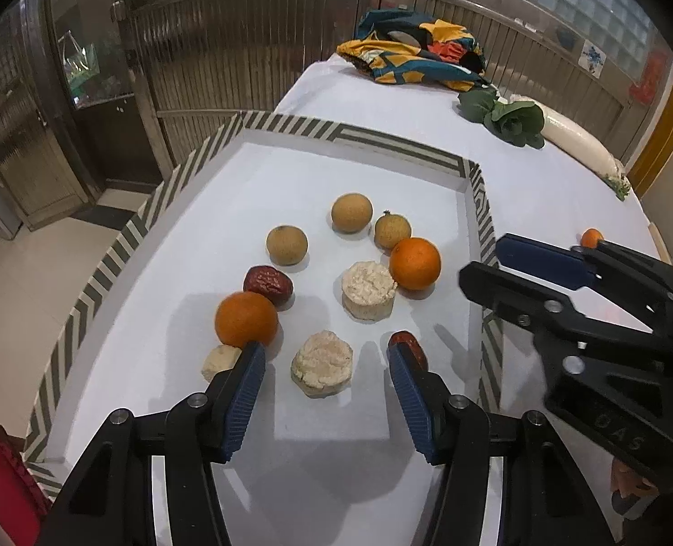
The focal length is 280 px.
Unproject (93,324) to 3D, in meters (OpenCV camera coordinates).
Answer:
(-0.145, 0.029, 0.118)

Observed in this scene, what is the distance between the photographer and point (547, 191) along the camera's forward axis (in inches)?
10.70

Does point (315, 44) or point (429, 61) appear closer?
point (429, 61)

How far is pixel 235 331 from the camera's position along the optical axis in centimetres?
11.9

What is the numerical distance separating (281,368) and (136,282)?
0.380 feet

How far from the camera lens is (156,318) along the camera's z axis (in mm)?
142

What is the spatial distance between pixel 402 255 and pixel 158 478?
0.18 meters

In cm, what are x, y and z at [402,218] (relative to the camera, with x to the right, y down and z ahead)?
(4.3, -3.5, 17.4)

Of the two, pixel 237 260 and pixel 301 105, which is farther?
pixel 301 105

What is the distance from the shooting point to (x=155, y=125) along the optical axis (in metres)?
0.78

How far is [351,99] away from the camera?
13.11 inches

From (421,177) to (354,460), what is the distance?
224mm

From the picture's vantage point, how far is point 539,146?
338 millimetres

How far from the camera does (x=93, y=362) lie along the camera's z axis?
0.385 ft

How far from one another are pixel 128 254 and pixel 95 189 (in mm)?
1788

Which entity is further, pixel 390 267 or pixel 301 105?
pixel 301 105

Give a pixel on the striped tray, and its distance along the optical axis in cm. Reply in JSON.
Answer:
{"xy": [477, 199], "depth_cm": 19.8}

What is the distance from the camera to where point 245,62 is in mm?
578
